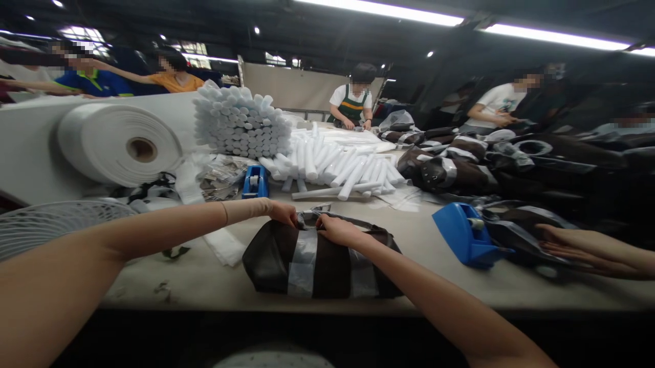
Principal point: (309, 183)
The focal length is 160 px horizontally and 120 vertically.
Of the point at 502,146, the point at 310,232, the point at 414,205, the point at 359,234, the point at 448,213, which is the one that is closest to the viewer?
the point at 359,234

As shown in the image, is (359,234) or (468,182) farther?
(468,182)

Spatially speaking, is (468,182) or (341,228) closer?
(341,228)

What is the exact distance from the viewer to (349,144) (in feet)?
3.682

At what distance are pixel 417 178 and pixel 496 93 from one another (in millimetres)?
2026

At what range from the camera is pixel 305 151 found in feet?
1.998

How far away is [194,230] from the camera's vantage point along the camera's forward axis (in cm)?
23.8

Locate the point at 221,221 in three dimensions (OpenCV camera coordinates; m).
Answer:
(-0.143, 0.081, 0.267)

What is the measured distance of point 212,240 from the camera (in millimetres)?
402

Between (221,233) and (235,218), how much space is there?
0.186 meters

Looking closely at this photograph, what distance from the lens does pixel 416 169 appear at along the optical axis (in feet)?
2.253

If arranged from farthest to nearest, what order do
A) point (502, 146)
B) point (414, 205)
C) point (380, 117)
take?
point (380, 117) → point (502, 146) → point (414, 205)

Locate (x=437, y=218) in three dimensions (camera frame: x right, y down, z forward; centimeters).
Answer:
(43.2, 15.3, 55.6)

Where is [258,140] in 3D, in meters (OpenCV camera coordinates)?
(-0.200, -0.232, 0.647)

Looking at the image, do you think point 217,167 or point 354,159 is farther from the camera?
point 354,159

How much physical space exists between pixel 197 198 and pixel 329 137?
3.416 feet

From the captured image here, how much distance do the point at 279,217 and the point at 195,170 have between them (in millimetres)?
358

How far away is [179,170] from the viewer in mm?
526

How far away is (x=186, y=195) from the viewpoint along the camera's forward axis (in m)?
0.442

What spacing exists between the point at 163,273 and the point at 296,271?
0.266 m

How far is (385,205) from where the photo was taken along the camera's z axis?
1.970 feet

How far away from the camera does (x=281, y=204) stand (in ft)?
1.215

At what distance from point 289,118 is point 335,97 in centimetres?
59.9
